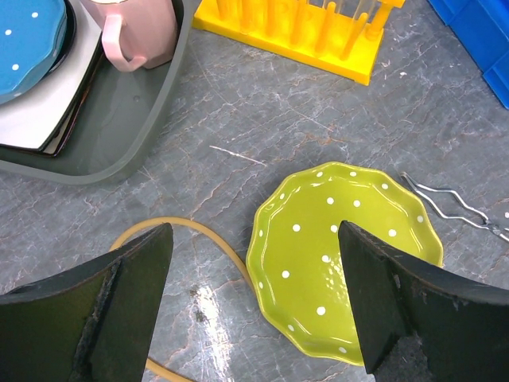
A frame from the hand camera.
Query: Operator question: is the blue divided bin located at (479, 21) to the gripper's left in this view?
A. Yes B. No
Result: B. No
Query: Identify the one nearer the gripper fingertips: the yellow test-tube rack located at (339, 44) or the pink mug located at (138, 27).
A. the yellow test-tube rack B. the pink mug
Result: B. the pink mug
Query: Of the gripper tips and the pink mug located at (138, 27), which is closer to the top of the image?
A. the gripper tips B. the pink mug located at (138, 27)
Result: B. the pink mug located at (138, 27)
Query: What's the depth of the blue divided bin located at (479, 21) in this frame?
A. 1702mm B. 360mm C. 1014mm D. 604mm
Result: B. 360mm
